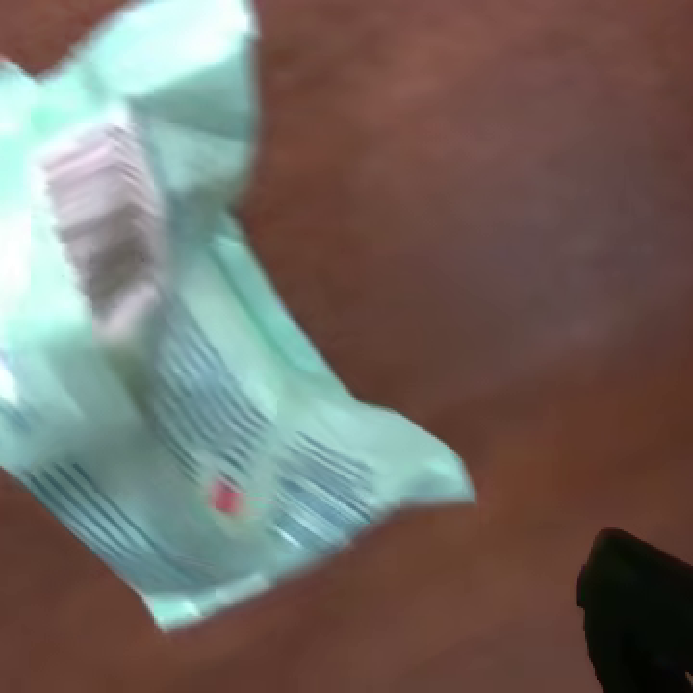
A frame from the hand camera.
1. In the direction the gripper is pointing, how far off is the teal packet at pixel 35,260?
0.010 meters
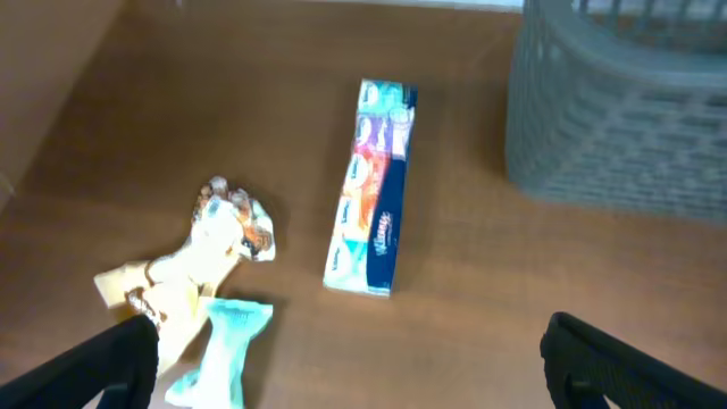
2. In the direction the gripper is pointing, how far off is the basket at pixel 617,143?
0.212 meters
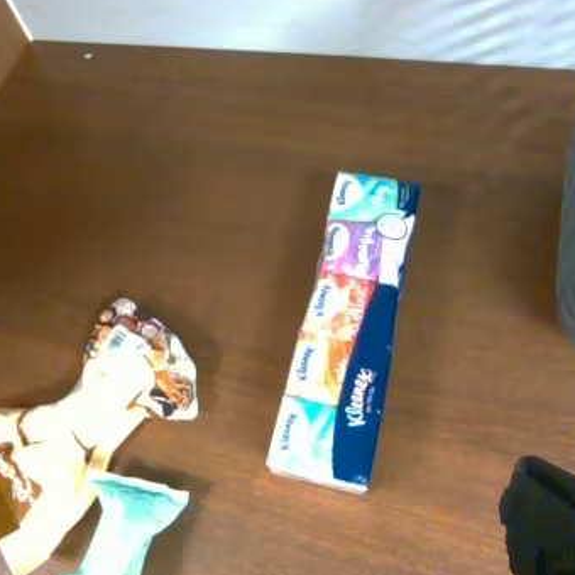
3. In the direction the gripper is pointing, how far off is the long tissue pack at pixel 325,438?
0.240 meters
